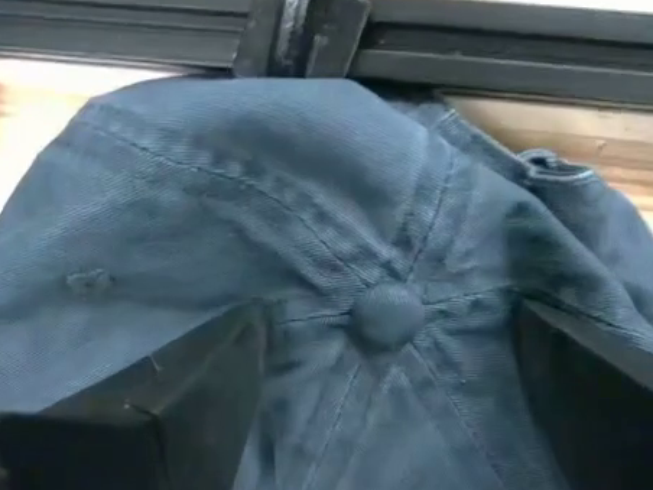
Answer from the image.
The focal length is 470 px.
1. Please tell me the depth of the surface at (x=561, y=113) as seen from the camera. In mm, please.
approximately 129 millimetres
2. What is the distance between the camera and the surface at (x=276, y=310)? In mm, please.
approximately 105 millimetres
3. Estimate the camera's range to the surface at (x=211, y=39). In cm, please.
approximately 12.4 centimetres
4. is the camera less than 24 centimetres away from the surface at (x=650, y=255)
yes
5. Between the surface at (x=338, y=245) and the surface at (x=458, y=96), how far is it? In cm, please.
approximately 6.3 centimetres
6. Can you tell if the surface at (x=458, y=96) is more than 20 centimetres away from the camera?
no
